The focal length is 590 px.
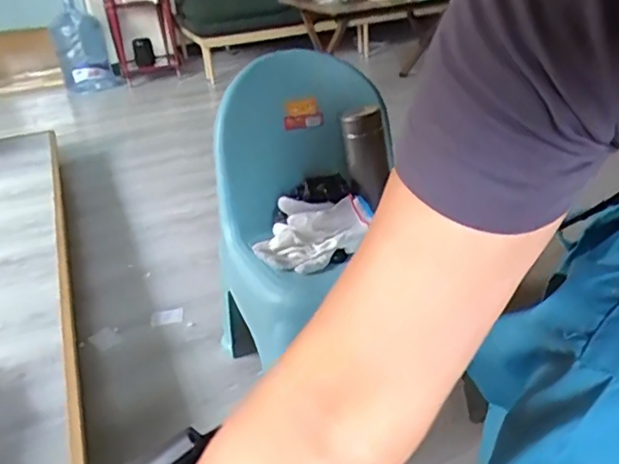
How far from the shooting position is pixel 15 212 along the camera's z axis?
4.437ft

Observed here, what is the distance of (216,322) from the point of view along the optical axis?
1208mm

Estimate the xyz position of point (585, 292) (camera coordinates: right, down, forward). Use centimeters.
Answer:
(16.9, 3.7, 36.2)

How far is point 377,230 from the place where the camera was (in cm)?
29.7

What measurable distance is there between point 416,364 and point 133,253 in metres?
1.21

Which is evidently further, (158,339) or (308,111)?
(158,339)

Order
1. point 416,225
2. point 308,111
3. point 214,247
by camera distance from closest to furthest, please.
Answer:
1. point 416,225
2. point 308,111
3. point 214,247

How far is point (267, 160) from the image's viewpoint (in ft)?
3.09

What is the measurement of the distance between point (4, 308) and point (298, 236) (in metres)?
0.66

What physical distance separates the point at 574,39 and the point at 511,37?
22mm

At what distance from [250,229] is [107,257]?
1.958 feet

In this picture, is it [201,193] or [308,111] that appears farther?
[201,193]

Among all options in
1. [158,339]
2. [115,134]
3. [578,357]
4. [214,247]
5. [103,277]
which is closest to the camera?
[578,357]

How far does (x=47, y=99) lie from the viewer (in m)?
2.39

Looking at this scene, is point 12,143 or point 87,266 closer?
point 87,266

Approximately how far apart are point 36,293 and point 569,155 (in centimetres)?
114.3

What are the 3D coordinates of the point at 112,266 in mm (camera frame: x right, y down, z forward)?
(-455, 80, 1361)

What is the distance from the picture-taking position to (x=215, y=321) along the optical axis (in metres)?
1.21

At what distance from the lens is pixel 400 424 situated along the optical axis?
0.30m

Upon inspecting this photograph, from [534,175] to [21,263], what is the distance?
1.16 metres

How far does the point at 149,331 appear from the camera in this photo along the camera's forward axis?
119.4cm

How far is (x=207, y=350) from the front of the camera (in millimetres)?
1139

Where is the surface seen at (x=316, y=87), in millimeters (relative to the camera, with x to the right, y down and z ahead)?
(12, -244, 993)
